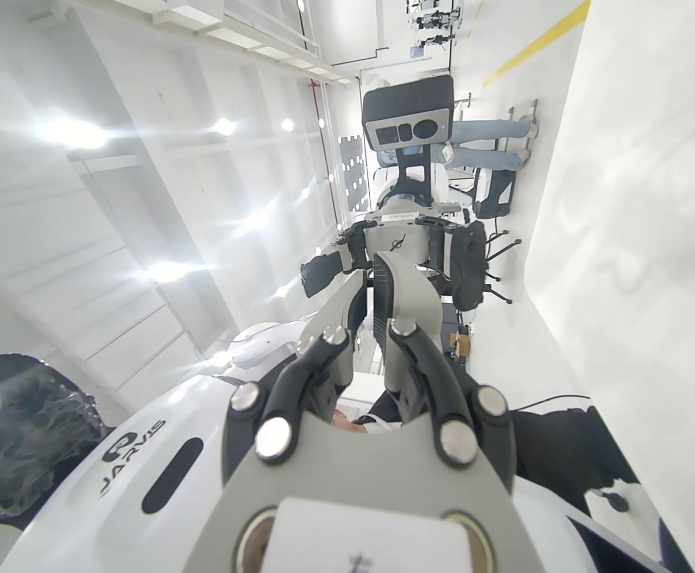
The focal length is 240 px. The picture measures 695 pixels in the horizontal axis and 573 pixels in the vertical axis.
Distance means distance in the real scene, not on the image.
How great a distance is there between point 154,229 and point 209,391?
165.17 inches

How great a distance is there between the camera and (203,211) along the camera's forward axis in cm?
362.2

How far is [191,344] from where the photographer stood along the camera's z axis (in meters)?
3.860

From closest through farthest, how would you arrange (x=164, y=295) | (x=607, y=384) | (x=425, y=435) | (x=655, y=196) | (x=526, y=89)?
(x=425, y=435) < (x=655, y=196) < (x=607, y=384) < (x=526, y=89) < (x=164, y=295)

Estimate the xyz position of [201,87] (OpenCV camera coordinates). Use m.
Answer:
(-2.512, -2.721, 3.656)

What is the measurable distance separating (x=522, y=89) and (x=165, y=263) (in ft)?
16.203

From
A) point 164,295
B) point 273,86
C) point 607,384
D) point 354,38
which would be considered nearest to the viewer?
point 607,384

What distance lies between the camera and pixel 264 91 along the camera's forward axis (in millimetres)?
4498

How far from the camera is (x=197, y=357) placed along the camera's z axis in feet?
12.962

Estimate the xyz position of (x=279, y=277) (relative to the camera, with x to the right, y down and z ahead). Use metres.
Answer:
(-1.811, 0.189, 4.962)

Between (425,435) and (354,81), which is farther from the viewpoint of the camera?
(354,81)

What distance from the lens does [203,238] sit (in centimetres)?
360.4

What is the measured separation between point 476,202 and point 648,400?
282.0 centimetres

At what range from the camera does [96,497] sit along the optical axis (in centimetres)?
24.7

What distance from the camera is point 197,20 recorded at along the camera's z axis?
3.422 m

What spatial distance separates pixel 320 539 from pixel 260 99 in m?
5.810

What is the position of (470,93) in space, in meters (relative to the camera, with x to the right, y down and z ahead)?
(1.876, -3.206, 4.433)

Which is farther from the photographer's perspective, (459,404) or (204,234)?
(204,234)

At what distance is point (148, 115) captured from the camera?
312.7cm

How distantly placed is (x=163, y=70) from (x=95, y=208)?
203.7cm

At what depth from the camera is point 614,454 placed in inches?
20.95

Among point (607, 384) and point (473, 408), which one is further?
point (607, 384)

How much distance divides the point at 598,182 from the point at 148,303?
456.9 centimetres
